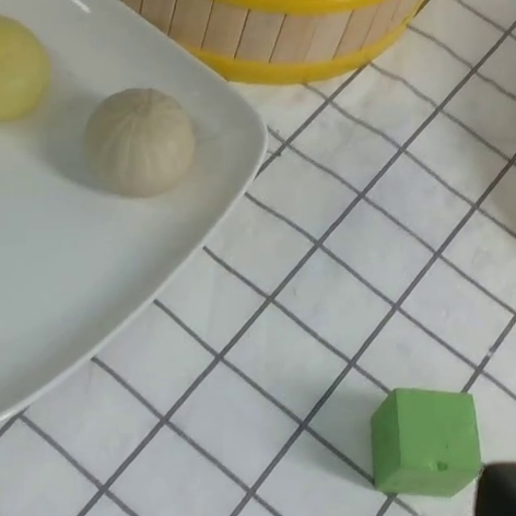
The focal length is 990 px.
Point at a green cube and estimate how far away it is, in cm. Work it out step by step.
Position in the image: (426, 456)
Edge pixels: (372, 442), (478, 442)
Span in pixels = 478 - 372 = 106 px
True span ≈ 4.4 cm
Distance = focal length * true span / span in pixels = 990 * 4.4 / 106 = 41.1 cm
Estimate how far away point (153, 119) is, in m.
0.445
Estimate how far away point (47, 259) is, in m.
0.445
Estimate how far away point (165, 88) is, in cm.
49.8
